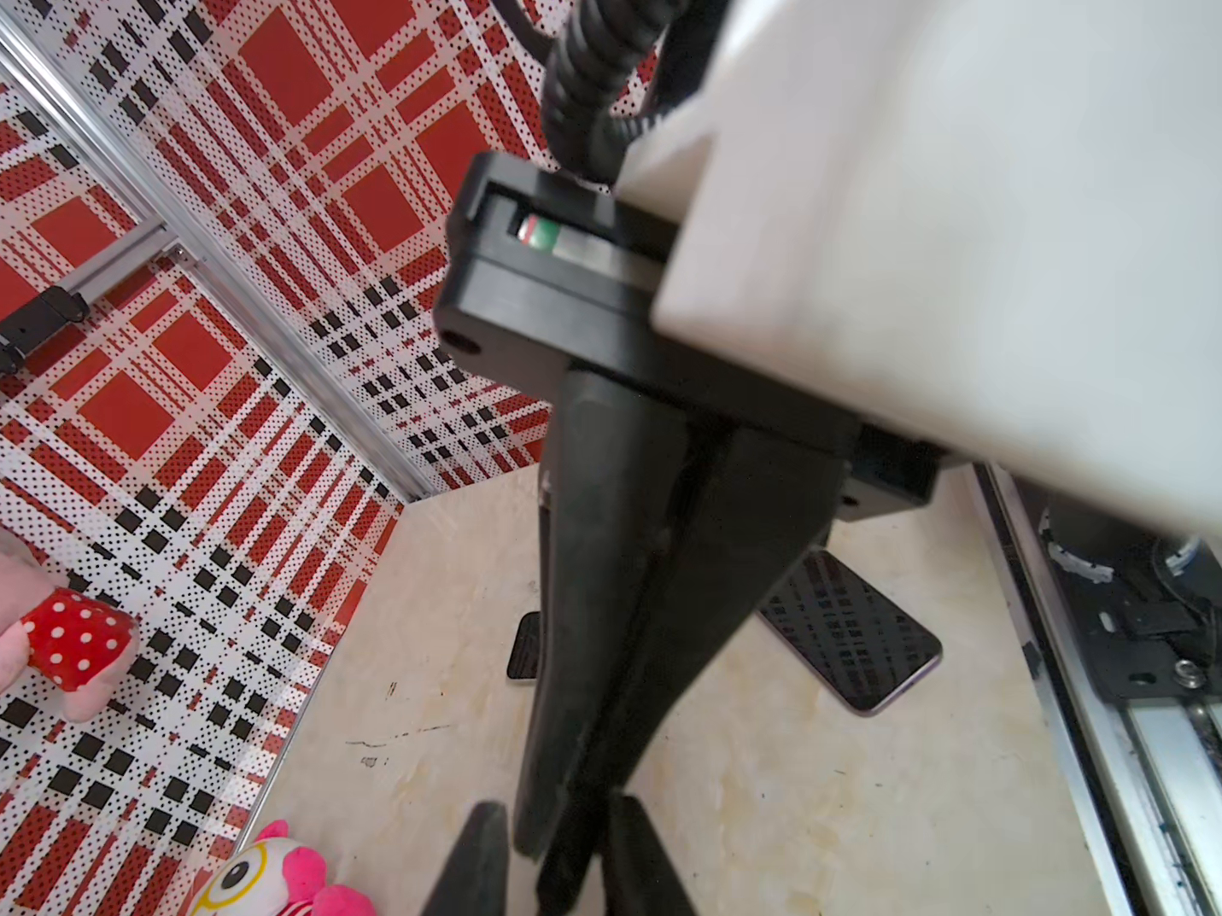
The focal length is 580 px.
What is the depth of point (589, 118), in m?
0.082
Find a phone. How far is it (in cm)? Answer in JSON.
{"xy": [868, 649], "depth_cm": 39.4}
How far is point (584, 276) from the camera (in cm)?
9.1
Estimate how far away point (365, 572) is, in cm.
86.6
